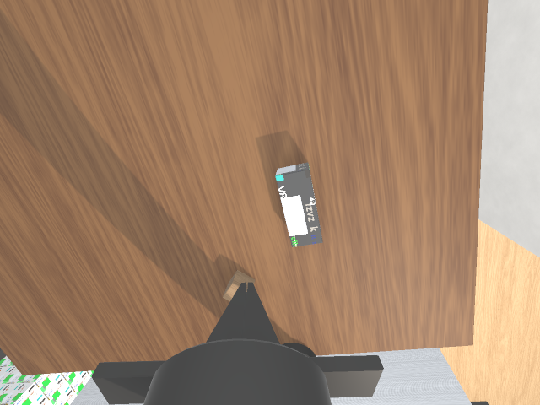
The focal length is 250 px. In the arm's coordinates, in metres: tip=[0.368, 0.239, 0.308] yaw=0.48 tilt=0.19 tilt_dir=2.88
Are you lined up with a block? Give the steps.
Block: pixel (235, 283)
Spot straight below the gripper: (278, 181)
Error right in the picture ≈ -0.063 m
Error up in the picture ≈ -0.164 m
Picture right, in the arm's axes = (cos(yaw), sin(yaw)) = (cos(0.48), sin(0.48)) = (0.887, 0.462)
Picture up, in the arm's axes = (-sin(yaw), cos(yaw)) = (-0.462, 0.887)
Move = error right × picture right + error up × picture up = -0.063 × (0.887, 0.462) + (-0.164) × (-0.462, 0.887) = (0.020, -0.175) m
Goal = tip + move = (0.368, 0.239) + (0.020, -0.175) = (0.388, 0.064) m
Length of the move = √(0.020² + (-0.175)²) = 0.176 m
Lined up (within 0.02 m)? 0.176 ≥ 0.02, so no
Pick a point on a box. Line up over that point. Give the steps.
Box: pixel (299, 204)
Spot straight below the gripper: (278, 181)
Error right in the picture ≈ 0.031 m
Error up in the picture ≈ -0.018 m
Picture right, in the arm's axes = (cos(yaw), sin(yaw)) = (cos(0.48), sin(0.48)) = (0.887, 0.462)
Picture up, in the arm's axes = (-sin(yaw), cos(yaw)) = (-0.462, 0.887)
Move = error right × picture right + error up × picture up = 0.031 × (0.887, 0.462) + (-0.018) × (-0.462, 0.887) = (0.036, -0.002) m
Goal = tip + move = (0.368, 0.239) + (0.036, -0.002) = (0.404, 0.237) m
Length of the move = √(0.036² + (-0.002)²) = 0.036 m
Lined up to begin with (within 0.02 m)? 0.036 ≥ 0.02, so no
